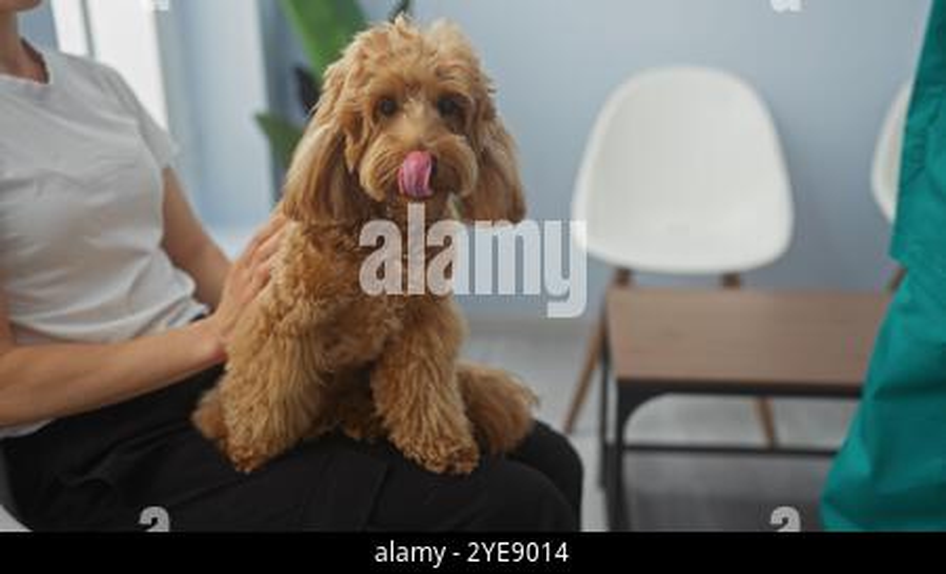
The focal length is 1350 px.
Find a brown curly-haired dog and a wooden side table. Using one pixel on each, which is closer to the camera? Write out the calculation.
Brown curly-haired dog: at (320, 297), depth ≈ 165.3 cm
Wooden side table: at (726, 358), depth ≈ 250.7 cm
Compare the depths: 165.3 < 250.7
Closer to the camera: brown curly-haired dog
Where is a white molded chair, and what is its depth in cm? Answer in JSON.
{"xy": [684, 186], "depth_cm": 223.6}
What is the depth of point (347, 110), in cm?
154.2
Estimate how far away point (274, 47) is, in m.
1.73
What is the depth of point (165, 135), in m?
1.86
